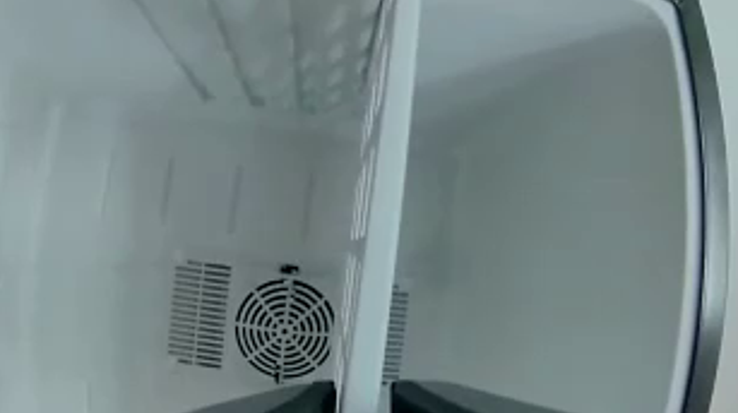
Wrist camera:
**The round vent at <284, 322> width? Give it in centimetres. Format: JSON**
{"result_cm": 8.1}

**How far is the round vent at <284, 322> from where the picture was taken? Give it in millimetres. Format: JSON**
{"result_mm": 273}

